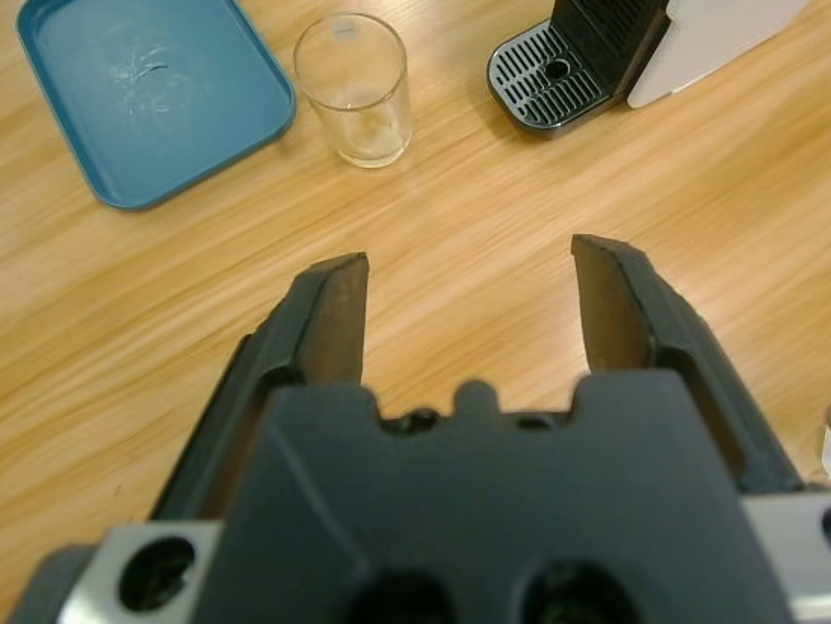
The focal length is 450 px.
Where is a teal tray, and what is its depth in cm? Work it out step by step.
Location: (151, 67)
Endpoints: (56, 120), (245, 15)
Size in pixels = sqrt((245 - 56)**2 + (120 - 15)**2) = 216 px
Physical size ~ 17.3 cm
Distance from the camera = focal length * physical size / size in pixels = 450 * 17.3 / 216 = 36.0 cm
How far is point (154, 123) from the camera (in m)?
0.360
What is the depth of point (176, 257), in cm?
33.9
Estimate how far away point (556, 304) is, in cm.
33.8
